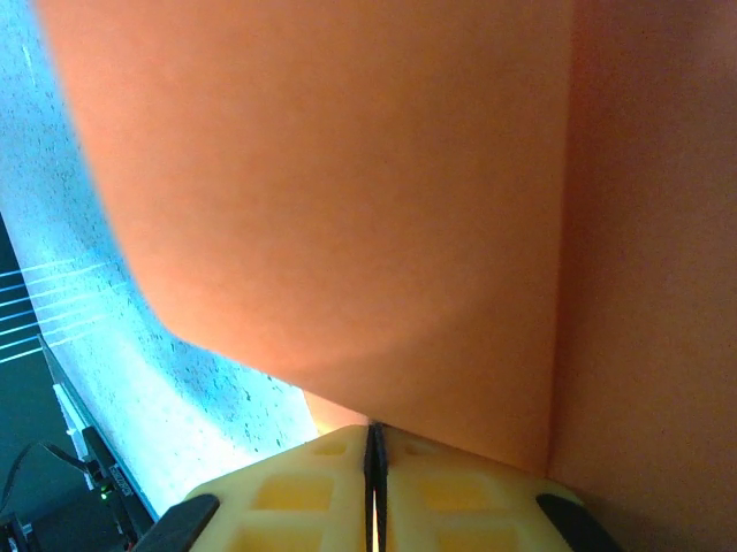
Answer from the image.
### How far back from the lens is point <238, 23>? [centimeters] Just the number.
9.0

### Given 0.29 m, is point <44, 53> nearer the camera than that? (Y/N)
Y

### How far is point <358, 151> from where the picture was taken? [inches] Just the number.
3.0

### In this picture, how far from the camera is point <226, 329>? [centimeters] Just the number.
13.5

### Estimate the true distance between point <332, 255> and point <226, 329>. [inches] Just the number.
2.4

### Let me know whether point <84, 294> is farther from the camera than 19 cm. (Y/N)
Y

